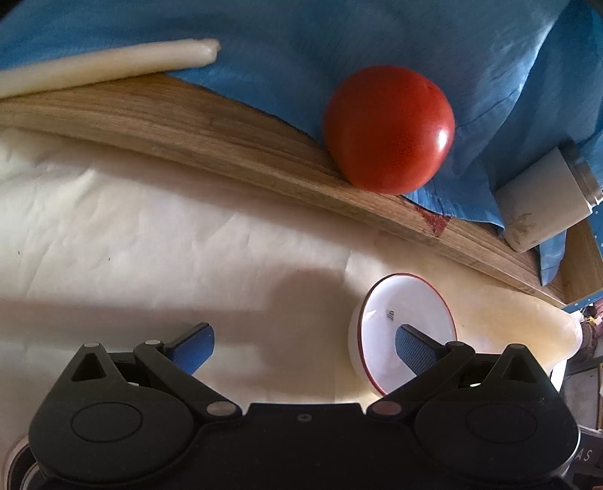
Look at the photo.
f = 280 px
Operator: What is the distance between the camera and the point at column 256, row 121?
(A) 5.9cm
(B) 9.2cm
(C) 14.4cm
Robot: (C)
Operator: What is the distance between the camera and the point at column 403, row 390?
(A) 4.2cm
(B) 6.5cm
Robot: (B)
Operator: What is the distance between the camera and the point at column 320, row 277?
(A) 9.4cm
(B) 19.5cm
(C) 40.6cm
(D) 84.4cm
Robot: (B)
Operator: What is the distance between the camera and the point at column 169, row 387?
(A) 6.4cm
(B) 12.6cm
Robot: (A)
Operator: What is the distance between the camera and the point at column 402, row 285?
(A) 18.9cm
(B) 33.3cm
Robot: (A)
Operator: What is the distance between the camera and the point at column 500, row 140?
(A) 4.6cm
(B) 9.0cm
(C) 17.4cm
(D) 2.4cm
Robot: (C)
